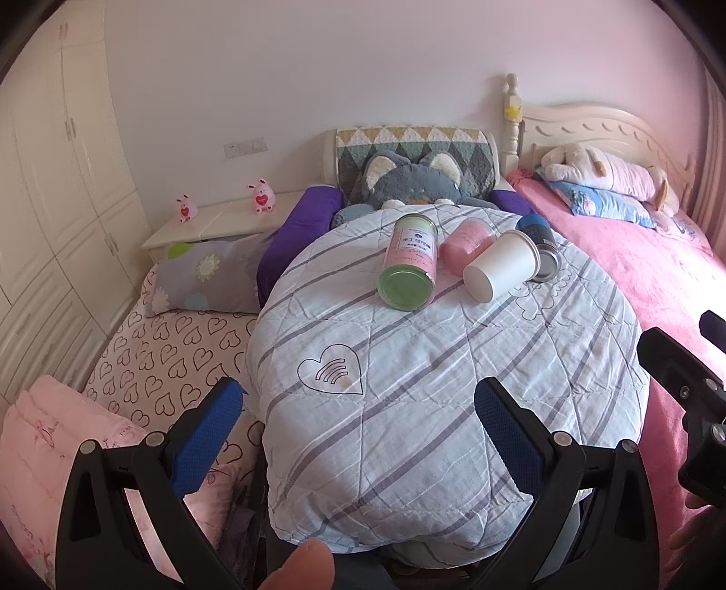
Operator: Would it be correct to say the pink jar seen at <472, 236> sits farther from the lens than the grey plush seen at <409, 183>?
Robot: No.
Operator: A vertical line starts at the photo's centre and slides sideways. To cross the white paper cup seen at <510, 261> before reaching a side edge, which way should it slide, left or right?
Robot: Right.
